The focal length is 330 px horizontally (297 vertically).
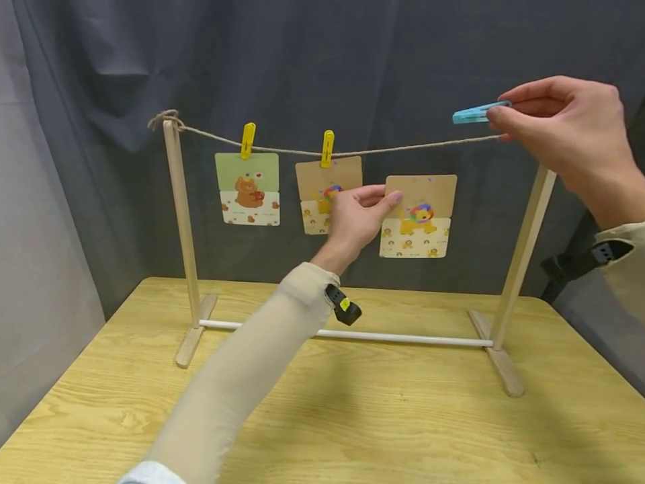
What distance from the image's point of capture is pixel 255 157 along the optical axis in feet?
1.588

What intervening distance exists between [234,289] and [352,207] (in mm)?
488

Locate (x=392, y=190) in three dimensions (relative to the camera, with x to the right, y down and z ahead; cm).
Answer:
(9.6, -7.9, 47.6)

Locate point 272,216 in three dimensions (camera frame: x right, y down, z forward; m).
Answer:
(-0.083, -0.047, 0.539)

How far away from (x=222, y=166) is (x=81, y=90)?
1.099ft

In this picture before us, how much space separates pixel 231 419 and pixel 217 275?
0.572 metres

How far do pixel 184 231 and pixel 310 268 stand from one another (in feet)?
0.908

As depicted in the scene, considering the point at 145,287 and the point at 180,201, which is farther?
the point at 145,287

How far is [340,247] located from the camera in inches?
16.29

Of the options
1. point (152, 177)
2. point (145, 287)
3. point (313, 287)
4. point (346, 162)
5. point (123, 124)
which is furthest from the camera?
point (145, 287)

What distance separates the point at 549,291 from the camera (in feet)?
2.894

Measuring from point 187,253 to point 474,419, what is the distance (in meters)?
0.555

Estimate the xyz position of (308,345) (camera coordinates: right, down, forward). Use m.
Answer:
(-0.028, 0.228, 0.656)

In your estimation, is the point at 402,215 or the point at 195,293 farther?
the point at 195,293

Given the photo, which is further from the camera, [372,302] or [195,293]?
[372,302]

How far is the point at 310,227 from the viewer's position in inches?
21.51

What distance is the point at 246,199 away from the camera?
520 millimetres

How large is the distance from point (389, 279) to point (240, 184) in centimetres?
49.7

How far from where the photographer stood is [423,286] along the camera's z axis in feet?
2.788

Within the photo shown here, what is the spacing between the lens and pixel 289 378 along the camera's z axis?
1.891 ft

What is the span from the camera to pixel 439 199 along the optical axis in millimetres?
487

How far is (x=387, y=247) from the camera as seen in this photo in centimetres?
50.5

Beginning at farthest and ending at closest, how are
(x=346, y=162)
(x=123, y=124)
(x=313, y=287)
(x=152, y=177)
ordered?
1. (x=152, y=177)
2. (x=123, y=124)
3. (x=346, y=162)
4. (x=313, y=287)
